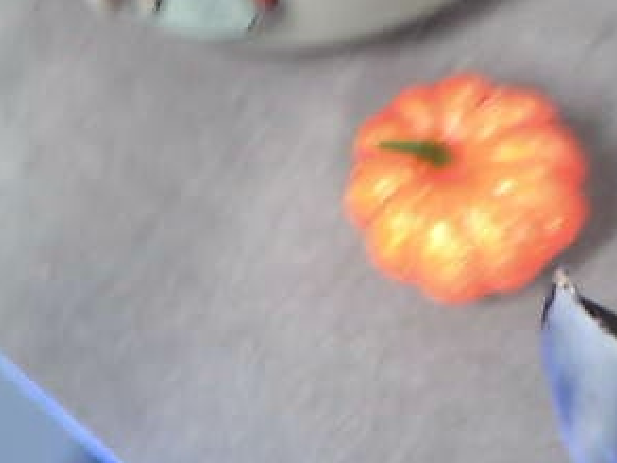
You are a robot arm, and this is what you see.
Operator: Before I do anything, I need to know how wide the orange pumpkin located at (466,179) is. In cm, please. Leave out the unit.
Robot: 8.0
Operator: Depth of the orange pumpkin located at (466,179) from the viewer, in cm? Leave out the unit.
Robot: 32.8
